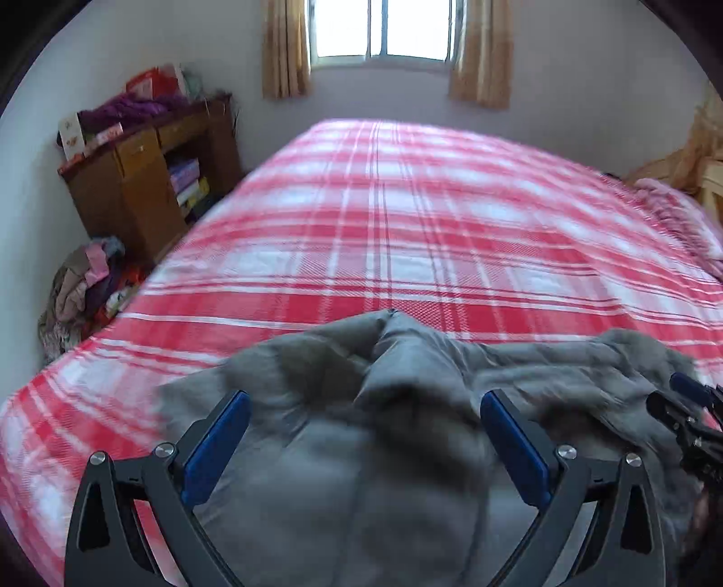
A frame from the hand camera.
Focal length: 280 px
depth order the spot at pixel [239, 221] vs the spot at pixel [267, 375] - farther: The spot at pixel [239, 221].
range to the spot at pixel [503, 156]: 67.4 centimetres.
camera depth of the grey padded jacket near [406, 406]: 14.8 centimetres.
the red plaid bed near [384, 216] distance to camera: 35.3 centimetres.
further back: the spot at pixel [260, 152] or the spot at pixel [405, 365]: The spot at pixel [260, 152].
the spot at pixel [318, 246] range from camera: 30.2 centimetres.
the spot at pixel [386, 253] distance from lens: 29.5 centimetres.
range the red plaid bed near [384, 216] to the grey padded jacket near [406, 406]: 27.1 centimetres.
